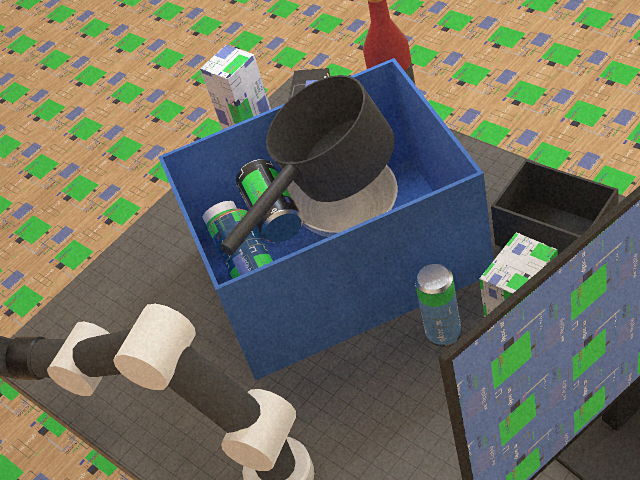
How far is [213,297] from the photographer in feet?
5.438

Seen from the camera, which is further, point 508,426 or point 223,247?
point 223,247

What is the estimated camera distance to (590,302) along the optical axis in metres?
1.072

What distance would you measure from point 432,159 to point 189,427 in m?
0.559

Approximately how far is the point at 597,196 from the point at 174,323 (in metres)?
0.694

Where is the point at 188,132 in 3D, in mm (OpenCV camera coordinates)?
(-412, -337, 3222)

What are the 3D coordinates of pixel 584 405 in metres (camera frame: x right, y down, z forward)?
(0.310, 0.194, 1.207)

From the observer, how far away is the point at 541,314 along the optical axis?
101.3 cm

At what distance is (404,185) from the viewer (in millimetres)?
1734

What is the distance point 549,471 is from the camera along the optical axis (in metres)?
1.346

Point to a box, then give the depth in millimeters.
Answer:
(235, 86), 1722 millimeters

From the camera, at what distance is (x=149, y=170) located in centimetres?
314.1

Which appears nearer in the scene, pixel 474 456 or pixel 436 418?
pixel 474 456

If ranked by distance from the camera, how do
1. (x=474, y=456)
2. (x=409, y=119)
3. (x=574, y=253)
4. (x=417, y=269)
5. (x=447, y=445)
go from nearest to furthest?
1. (x=574, y=253)
2. (x=474, y=456)
3. (x=447, y=445)
4. (x=417, y=269)
5. (x=409, y=119)

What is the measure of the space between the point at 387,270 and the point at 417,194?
273 mm

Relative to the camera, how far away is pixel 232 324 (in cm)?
143.1

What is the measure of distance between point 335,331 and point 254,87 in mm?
482

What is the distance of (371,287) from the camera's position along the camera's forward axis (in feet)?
4.888
